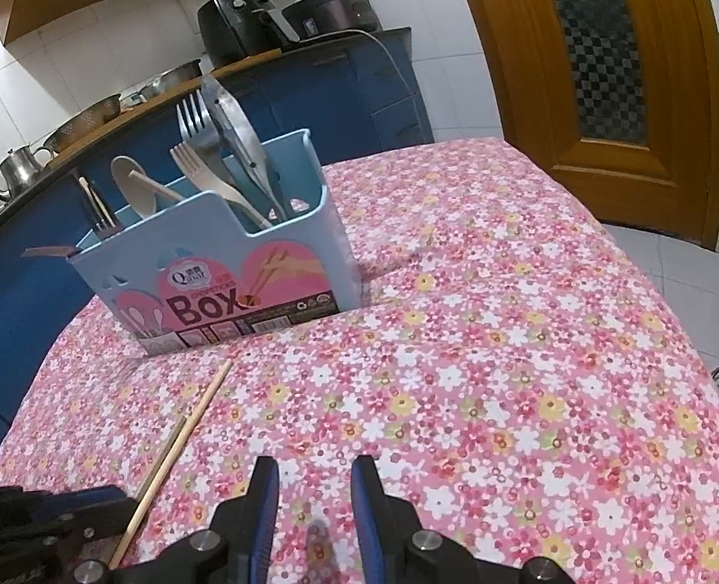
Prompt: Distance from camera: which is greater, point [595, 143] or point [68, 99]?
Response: Farther: point [595, 143]

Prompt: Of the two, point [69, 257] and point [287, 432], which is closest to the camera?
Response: Pretty sure it's point [287, 432].

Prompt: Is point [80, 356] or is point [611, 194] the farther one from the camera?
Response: point [611, 194]

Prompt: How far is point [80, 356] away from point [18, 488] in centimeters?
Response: approx 21.6 cm

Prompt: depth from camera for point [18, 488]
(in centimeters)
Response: About 13.7 cm.

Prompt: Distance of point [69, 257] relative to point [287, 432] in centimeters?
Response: Approximately 20.2 cm.

